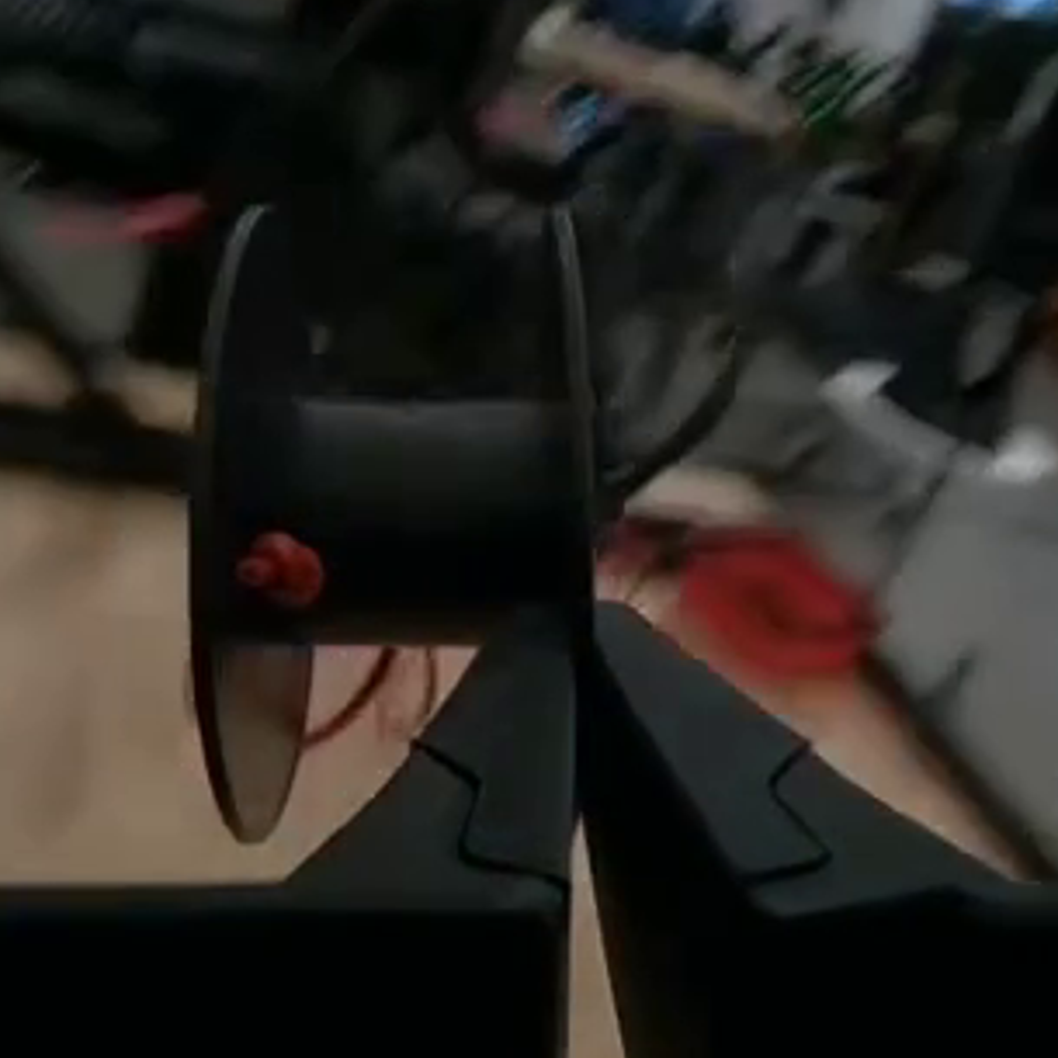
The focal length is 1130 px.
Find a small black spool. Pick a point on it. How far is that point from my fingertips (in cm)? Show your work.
Where the fingertips would meet: pixel (576, 648), depth ≈ 10.9 cm
Small black spool: pixel (431, 490), depth ≈ 11.6 cm
Forward = object depth − fingertip depth = 11.6 − 10.9 = 0.7 cm
Right of the fingertips ≈ -1.4 cm
Down from the fingertips ≈ -1.5 cm
Straight-line distance = √(forward² + right² + down²) = √(0.7² + (-1.4)² + (-1.5)²) = 2.2 cm
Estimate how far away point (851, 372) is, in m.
2.064
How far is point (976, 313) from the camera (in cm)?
191.0
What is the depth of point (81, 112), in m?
1.027
